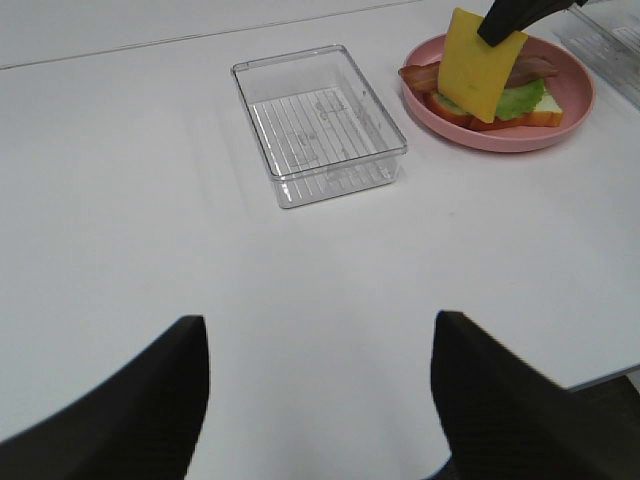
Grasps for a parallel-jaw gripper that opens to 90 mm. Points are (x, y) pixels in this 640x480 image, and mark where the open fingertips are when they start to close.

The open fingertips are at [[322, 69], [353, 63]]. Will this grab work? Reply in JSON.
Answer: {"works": false, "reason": "finger_hits_object"}

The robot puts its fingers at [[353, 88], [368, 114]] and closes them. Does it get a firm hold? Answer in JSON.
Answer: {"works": false, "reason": "too_narrow"}

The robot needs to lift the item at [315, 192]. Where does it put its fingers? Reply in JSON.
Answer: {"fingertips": [[340, 106], [381, 96]]}

